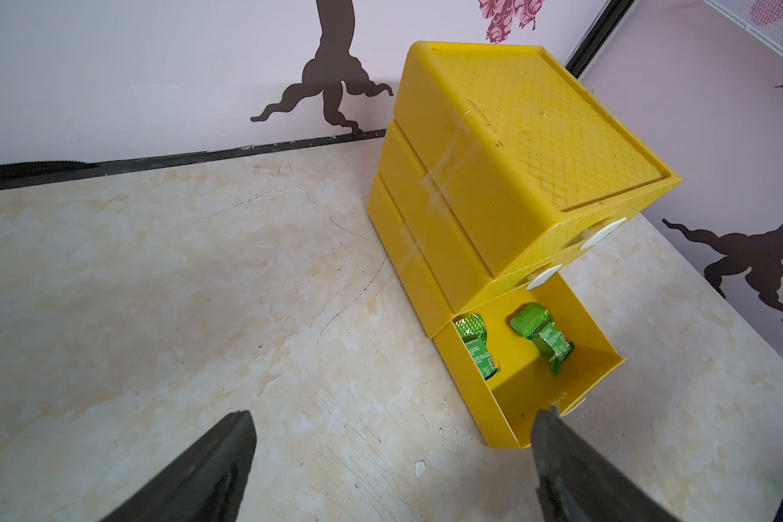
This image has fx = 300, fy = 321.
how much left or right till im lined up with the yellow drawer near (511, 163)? Right: 8.9 centimeters
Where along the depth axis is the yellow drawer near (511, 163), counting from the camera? 21.3 centimeters
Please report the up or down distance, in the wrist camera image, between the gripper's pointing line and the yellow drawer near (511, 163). Up: 4.8 centimeters
